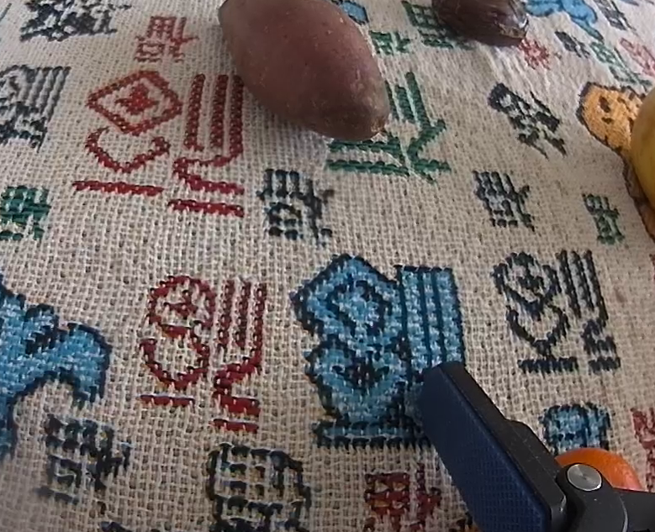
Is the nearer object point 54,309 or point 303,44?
point 54,309

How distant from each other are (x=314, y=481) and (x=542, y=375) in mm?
67

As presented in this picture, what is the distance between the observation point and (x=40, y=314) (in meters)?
0.111

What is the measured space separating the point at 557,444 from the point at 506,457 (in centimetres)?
4.8

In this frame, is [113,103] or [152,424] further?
[113,103]

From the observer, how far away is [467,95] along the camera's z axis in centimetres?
18.6

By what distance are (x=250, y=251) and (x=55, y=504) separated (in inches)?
3.06

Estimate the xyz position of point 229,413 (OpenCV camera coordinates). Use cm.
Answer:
(-2.0, 3.3, 11.0)

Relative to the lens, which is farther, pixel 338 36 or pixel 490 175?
pixel 490 175

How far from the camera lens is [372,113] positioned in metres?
0.133

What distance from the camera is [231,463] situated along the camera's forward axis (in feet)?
0.342

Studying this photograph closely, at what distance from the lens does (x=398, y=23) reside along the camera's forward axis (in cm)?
20.6

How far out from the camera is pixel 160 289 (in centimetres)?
12.1

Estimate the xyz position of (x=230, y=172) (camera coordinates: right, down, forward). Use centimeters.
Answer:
(-2.7, -2.7, 14.5)

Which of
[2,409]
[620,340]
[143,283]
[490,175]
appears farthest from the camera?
[490,175]

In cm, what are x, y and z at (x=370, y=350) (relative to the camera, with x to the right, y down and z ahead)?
(1.1, 2.0, 12.5)

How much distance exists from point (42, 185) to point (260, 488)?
0.101m

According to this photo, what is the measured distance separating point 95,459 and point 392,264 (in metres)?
0.088

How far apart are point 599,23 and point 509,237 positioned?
206 millimetres

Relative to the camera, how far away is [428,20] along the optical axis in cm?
21.5

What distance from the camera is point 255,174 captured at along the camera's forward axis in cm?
14.6

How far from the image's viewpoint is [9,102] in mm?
143

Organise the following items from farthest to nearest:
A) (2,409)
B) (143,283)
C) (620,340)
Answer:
(620,340) > (143,283) > (2,409)
